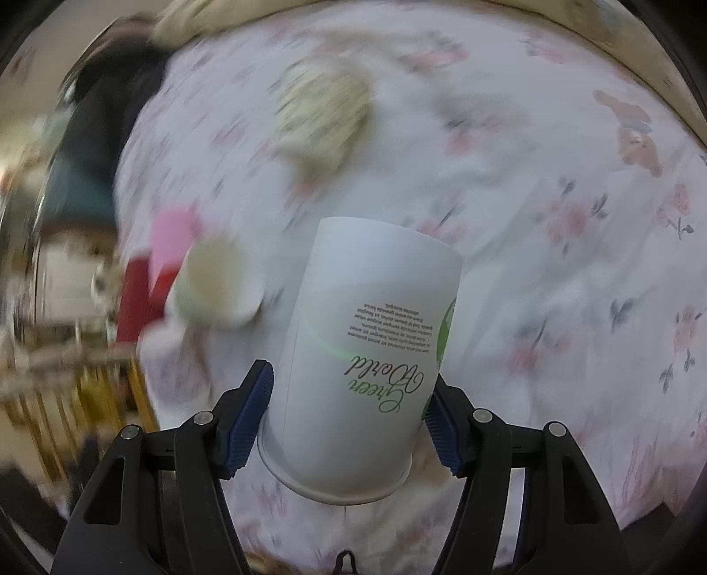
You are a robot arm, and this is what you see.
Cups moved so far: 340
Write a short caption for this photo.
A gripper holds an upside-down paper cup above floral-patterned fabric.
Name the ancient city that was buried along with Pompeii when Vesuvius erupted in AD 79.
Herculaneum was also buried by the eruption of Vesuvius in AD 79.
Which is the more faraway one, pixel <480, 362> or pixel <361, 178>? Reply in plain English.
Pixel <361, 178>, I'd say.
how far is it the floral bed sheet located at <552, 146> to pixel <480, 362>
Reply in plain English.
roughly 14.5 centimetres
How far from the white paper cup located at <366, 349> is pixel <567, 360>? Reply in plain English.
About 13.7 centimetres.
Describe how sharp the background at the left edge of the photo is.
The background at the left edge is heavily blurred.
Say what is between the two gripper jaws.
a white printed paper cup
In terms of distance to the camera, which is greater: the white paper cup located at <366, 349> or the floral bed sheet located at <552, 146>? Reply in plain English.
Looks like the floral bed sheet.
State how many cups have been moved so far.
340 cups
